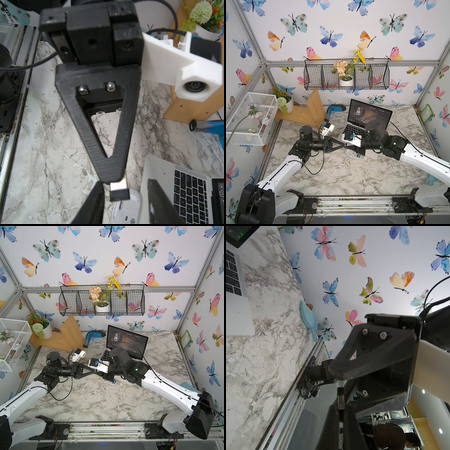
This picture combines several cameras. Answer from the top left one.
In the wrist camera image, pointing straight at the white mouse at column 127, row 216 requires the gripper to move down.
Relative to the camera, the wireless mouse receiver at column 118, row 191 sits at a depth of 84 millimetres.
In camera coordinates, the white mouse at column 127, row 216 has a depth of 275 millimetres.
